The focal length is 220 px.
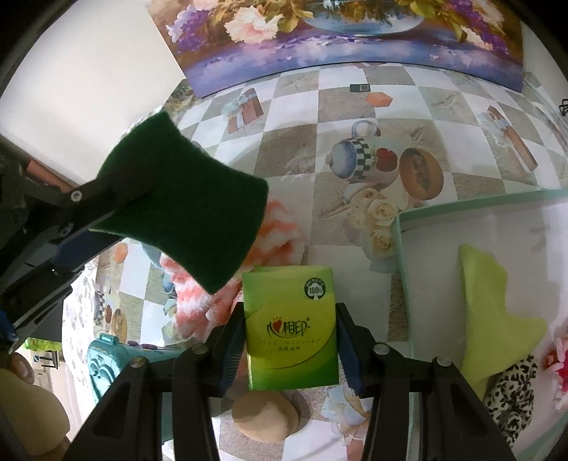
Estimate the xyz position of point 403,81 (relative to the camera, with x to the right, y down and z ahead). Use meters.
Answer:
(0.139, -0.204, 0.176)

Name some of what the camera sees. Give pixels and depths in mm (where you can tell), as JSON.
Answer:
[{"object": "lime cloth", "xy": [486, 309]}, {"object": "green tissue pack", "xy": [291, 326], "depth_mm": 99}, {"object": "white tray", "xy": [444, 248], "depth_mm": 123}, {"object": "counter", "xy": [291, 142], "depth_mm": 197}, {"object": "orange-and-white fluffy cloth", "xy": [280, 231], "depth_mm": 136}, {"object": "leopard-print scrunchie", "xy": [515, 394]}]

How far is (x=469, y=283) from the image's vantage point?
97 millimetres

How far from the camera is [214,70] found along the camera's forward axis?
253mm

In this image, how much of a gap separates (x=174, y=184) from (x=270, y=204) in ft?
0.222

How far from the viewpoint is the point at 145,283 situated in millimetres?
211

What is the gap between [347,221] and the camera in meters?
0.157

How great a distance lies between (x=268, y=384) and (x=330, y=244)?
0.338ft

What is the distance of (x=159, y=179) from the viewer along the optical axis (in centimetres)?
9.0

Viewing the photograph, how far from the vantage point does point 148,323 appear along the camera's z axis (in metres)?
0.194

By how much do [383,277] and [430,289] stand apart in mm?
35

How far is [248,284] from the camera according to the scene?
0.105m

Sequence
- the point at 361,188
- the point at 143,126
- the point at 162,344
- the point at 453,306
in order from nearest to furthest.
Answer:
the point at 143,126, the point at 453,306, the point at 361,188, the point at 162,344

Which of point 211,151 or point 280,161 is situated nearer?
point 280,161

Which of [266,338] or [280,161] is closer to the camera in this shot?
[266,338]

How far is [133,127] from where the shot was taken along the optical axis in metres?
0.413

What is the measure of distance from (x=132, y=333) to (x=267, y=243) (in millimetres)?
211

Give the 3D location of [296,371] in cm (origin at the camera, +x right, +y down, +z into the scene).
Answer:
(0.4, 5.8, 9.3)
